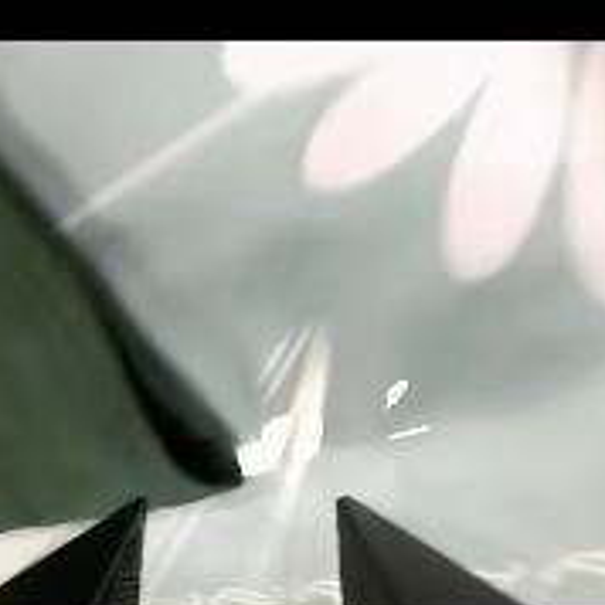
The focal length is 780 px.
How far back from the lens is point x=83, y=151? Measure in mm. 179 mm.
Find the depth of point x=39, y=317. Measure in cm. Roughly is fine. 22 cm.
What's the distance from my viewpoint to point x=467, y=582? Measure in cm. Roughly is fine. 14 cm.
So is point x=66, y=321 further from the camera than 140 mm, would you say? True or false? True.
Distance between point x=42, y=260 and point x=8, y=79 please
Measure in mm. 52 mm.
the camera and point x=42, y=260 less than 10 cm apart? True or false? False.
